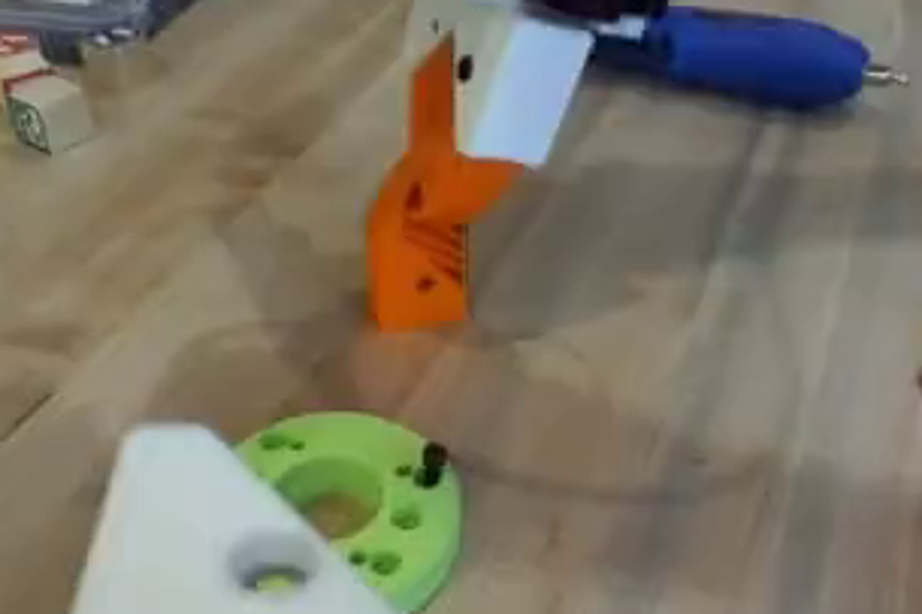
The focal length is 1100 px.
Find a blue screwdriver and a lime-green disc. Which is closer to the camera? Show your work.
Blue screwdriver: at (778, 62), depth ≈ 59.4 cm
Lime-green disc: at (349, 464), depth ≈ 38.0 cm
Compare the depths: 38.0 < 59.4
Closer: lime-green disc
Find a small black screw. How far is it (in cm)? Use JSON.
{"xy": [436, 452], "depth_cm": 37.1}
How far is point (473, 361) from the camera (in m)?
0.450
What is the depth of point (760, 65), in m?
0.599
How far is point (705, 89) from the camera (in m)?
0.636
